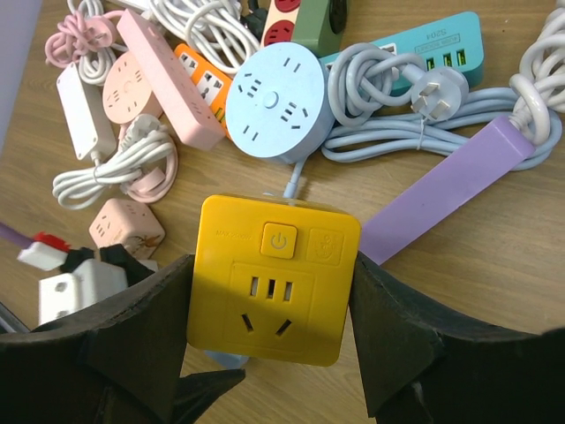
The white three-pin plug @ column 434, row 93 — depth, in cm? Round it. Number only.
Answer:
25
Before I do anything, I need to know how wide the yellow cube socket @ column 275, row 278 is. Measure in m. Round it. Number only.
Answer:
0.06
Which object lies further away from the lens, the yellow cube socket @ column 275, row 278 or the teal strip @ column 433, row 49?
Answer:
teal strip
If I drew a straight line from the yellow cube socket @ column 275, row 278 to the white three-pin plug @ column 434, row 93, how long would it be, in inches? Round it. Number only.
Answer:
8
